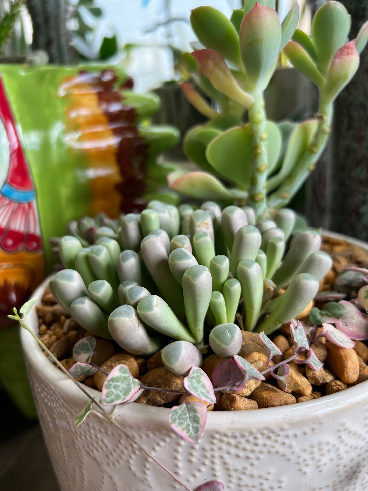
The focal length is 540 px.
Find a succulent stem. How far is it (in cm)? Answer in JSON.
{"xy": [257, 155], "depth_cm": 21.8}
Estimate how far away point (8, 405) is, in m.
0.264
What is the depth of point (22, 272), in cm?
25.2
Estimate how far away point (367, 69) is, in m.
0.255
